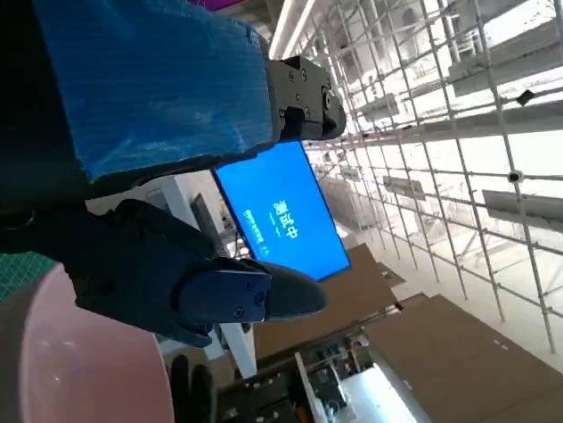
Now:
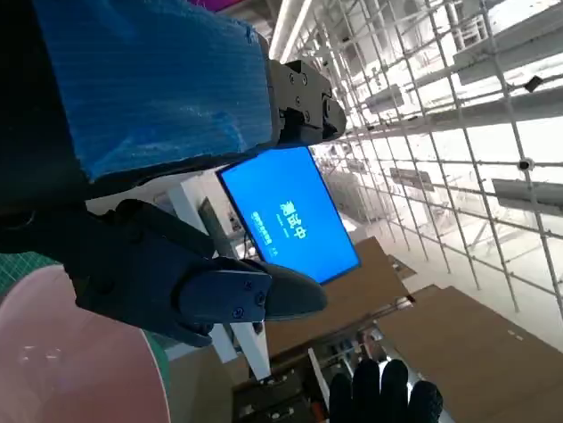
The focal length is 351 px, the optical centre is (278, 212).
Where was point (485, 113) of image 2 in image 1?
[478, 125]
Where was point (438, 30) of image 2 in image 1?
[435, 42]
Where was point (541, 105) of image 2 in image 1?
[532, 119]
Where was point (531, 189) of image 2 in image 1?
[520, 201]
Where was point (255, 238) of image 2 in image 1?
[246, 237]
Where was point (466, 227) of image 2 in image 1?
[455, 237]
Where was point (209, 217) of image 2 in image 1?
[202, 213]
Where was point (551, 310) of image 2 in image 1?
[537, 321]
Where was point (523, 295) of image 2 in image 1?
[509, 306]
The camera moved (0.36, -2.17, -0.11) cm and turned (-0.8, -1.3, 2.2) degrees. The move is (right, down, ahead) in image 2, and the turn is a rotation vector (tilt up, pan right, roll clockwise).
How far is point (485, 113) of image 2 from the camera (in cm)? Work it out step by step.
In image 1: (478, 125)
Lens distortion: small
With the camera's turn undone = (478, 125) rotated by (0.8, 1.3, -2.2) degrees = (486, 111)
Shift in y = 111 - 113 = -2 px, too small to triangulate
Estimated depth ≈ 291.2 cm
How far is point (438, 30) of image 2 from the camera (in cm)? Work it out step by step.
In image 1: (435, 42)
Lens distortion: small
With the camera's turn undone = (435, 42) rotated by (0.8, 1.3, -2.2) degrees = (439, 28)
Shift in y = 28 - 30 = -2 px, too small to triangulate
Estimated depth ≈ 310.9 cm
